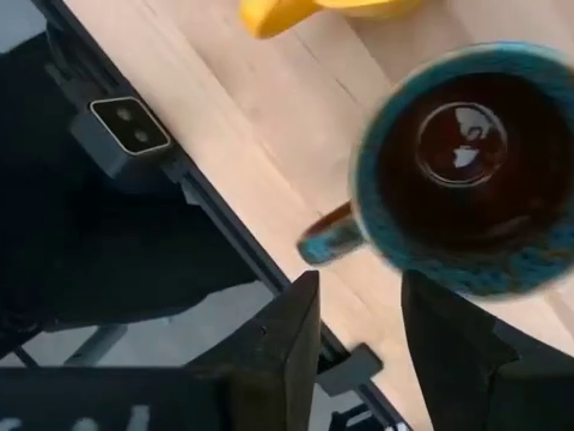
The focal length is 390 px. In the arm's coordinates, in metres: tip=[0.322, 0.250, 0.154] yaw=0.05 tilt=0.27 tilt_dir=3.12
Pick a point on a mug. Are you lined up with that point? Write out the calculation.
Mug: pixel (489, 171)
Spot straight below the gripper: (396, 204)
Offset right in the picture ≈ 0.049 m
Offset up in the picture ≈ 0.003 m
Picture right, in the arm's axes = (cos(yaw), sin(yaw)) = (cos(0.05), sin(0.05)) = (0.999, 0.050)
Picture up, in the arm's axes = (-sin(yaw), cos(yaw)) = (-0.050, 0.999)
Move = offset right · picture right + offset up · picture up = 0.049 · (0.999, 0.050) + 0.003 · (-0.050, 0.999) = (0.049, 0.005) m
New position = tip + move = (0.322, 0.250) + (0.049, 0.005) = (0.371, 0.255) m
Distance to move = √(0.049² + 0.005²) = 0.049 m
Lined up (within 0.02 m)? 0.049 ≥ 0.02, so no
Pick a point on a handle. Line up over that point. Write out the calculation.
Handle: pixel (333, 237)
Spot straight below the gripper: (396, 204)
Offset right in the picture ≈ -0.026 m
Offset up in the picture ≈ -0.013 m
Picture right, in the arm's axes = (cos(yaw), sin(yaw)) = (cos(0.05), sin(0.05)) = (0.999, 0.050)
Picture up, in the arm's axes = (-sin(yaw), cos(yaw)) = (-0.050, 0.999)
Move = offset right · picture right + offset up · picture up = -0.026 · (0.999, 0.050) + (-0.013) · (-0.050, 0.999) = (-0.025, -0.014) m
New position = tip + move = (0.322, 0.250) + (-0.025, -0.014) = (0.297, 0.236) m
Distance to move = √((-0.025)² + (-0.014)²) = 0.029 m
Lined up already (within 0.02 m)? 0.029 ≥ 0.02, so no
